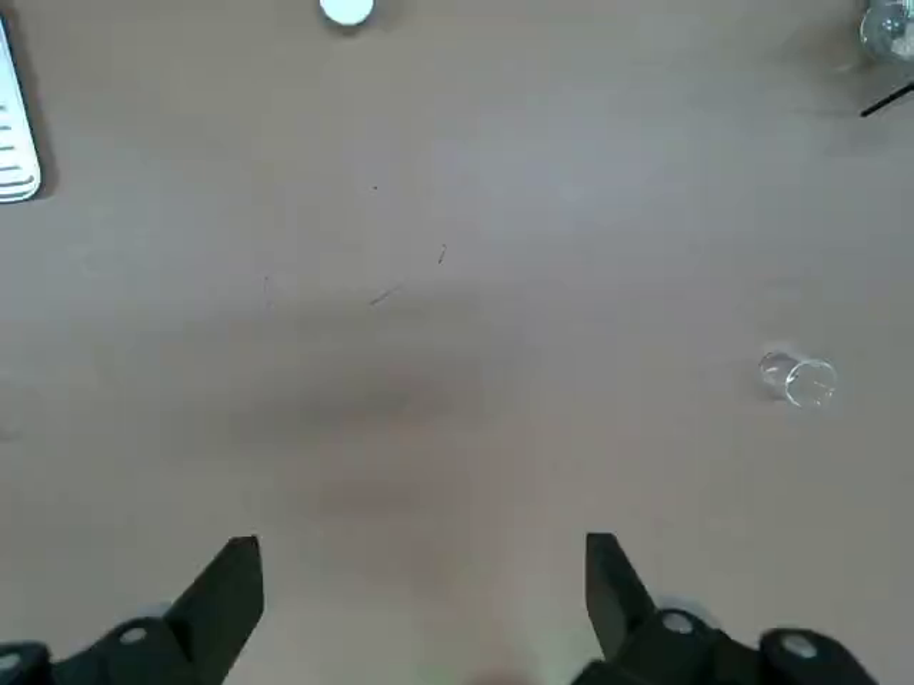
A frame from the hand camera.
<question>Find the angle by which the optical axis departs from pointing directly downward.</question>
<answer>11 deg</answer>
